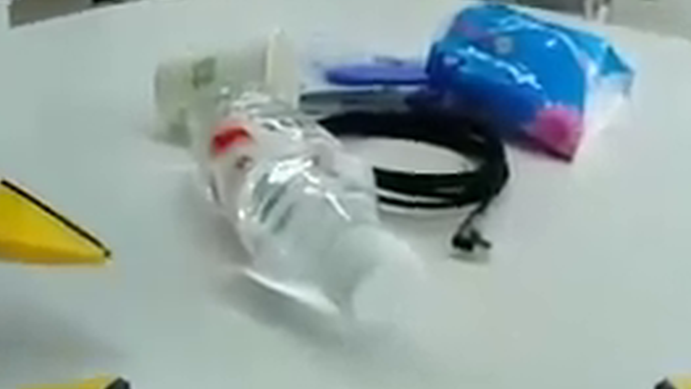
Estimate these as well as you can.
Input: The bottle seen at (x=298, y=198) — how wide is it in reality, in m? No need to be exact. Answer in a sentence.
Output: The true width of the bottle seen at (x=298, y=198) is 0.06 m.
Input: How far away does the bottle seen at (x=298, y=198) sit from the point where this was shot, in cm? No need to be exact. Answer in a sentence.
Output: Relative to the camera, the bottle seen at (x=298, y=198) sits at a depth of 21 cm.
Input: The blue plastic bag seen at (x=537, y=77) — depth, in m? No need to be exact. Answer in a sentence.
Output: The z-distance from the camera to the blue plastic bag seen at (x=537, y=77) is 0.39 m.
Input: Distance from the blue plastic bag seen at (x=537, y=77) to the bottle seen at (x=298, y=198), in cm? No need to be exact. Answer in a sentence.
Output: In the real scene, the bottle seen at (x=298, y=198) and the blue plastic bag seen at (x=537, y=77) are separated by 24 cm, point to point.
